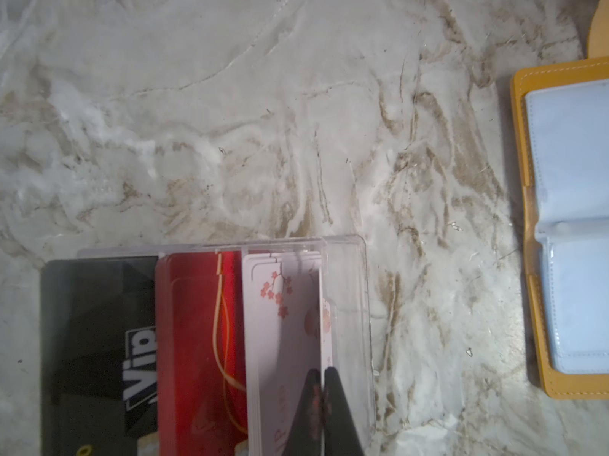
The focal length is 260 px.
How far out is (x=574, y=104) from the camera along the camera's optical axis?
0.400 ft

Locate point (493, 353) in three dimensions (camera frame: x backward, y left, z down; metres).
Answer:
(-0.128, -0.101, 0.063)

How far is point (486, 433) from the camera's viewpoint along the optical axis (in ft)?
0.414

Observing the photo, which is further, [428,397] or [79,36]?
[79,36]

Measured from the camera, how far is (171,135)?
0.178 m

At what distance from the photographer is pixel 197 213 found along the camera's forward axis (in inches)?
6.71

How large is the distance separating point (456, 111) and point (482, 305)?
10.1 centimetres

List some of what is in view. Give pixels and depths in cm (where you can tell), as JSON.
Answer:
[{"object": "white card", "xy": [281, 347], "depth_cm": 10.9}, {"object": "black card", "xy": [91, 323], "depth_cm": 10.5}, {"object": "red card", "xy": [198, 335], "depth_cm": 10.6}, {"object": "clear stand", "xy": [346, 276]}]

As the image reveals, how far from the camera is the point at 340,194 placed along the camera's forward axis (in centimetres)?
15.2

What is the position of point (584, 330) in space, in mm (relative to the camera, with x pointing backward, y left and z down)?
(-113, -136, 46)

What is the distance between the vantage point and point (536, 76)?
128 millimetres

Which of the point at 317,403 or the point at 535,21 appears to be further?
the point at 535,21

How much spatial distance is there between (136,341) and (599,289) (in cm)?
21.1

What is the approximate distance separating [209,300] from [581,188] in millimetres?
180

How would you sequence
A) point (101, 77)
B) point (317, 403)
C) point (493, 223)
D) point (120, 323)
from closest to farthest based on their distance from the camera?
point (317, 403) → point (120, 323) → point (493, 223) → point (101, 77)

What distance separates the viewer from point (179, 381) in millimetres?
101

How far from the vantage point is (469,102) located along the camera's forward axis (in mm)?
141

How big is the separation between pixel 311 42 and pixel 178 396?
0.186 metres
